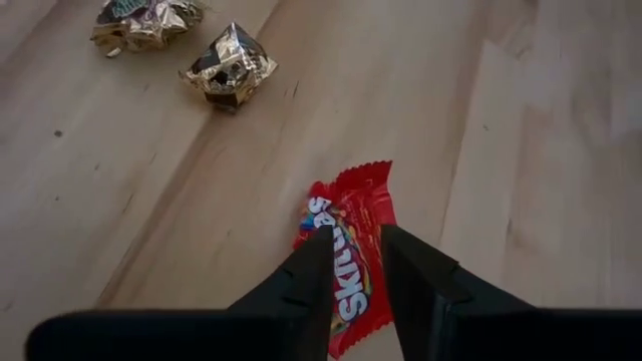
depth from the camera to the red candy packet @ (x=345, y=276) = 14 cm
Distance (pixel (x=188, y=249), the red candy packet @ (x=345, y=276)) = 7 cm
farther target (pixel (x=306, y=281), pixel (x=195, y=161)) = Pixel (x=195, y=161)
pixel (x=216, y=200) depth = 14 cm
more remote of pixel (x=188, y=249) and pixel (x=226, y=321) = Pixel (x=188, y=249)
